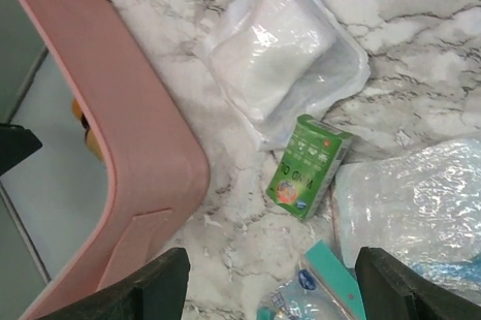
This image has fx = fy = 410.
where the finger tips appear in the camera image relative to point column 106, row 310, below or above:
above
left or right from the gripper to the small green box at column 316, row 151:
right
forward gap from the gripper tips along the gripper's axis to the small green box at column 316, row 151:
9.9cm
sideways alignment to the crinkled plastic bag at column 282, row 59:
right 0.3cm
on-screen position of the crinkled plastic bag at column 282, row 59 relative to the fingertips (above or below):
above
